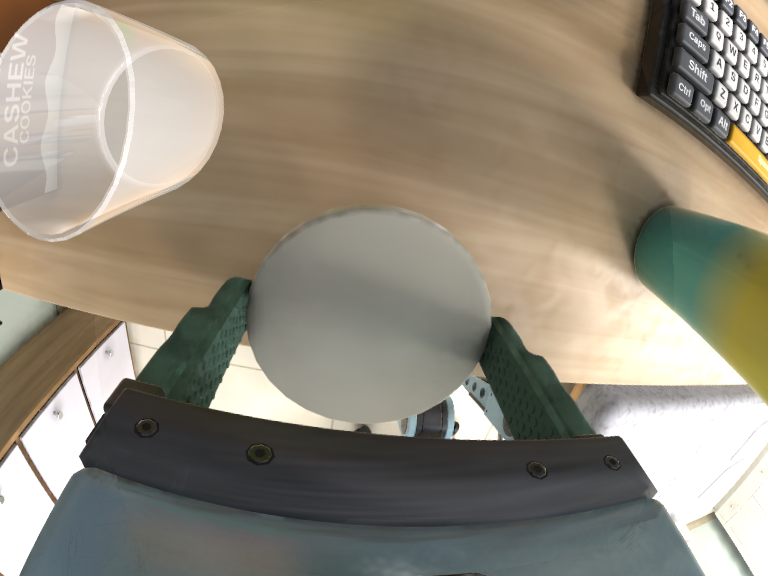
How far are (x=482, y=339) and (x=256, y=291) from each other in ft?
0.30

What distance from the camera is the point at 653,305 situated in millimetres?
249

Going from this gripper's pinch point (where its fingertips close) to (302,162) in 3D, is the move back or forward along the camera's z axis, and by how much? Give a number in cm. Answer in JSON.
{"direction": "forward", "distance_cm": 4.1}

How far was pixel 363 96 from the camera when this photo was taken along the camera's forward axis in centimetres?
18.0

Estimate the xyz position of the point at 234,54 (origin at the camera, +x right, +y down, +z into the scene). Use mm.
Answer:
(-82, -129, 163)

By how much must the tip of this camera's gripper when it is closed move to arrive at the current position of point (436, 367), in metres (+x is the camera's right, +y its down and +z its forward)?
(0.028, 0.021, 0.000)

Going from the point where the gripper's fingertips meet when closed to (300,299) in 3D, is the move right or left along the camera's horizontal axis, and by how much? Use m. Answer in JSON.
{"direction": "left", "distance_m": 0.025}

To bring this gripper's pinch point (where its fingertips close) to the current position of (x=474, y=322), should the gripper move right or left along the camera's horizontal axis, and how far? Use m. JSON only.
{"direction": "right", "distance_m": 0.042}

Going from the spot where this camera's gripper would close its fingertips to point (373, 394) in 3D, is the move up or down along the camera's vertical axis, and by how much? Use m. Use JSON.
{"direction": "down", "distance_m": 0.033}

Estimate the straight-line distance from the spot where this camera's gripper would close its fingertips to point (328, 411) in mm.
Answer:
47

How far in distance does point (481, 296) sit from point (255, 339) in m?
0.09

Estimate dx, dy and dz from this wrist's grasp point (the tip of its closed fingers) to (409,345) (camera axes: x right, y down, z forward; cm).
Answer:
(1.6, 1.0, -0.5)

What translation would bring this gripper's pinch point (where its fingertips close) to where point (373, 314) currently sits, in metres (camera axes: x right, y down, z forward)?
(0.002, -0.003, -0.012)

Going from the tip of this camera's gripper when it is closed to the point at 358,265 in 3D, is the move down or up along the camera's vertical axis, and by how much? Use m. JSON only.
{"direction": "up", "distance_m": 0.021}

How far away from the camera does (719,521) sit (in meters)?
2.31

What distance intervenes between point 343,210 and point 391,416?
3.74 inches

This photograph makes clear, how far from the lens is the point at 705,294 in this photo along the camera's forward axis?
0.15 meters

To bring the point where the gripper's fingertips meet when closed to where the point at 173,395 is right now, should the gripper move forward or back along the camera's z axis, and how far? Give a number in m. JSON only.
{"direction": "back", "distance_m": 0.076}

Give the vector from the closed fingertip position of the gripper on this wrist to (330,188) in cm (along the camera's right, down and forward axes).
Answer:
(-2.4, -6.9, 4.8)

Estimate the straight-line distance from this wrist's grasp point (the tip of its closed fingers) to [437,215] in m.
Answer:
0.09
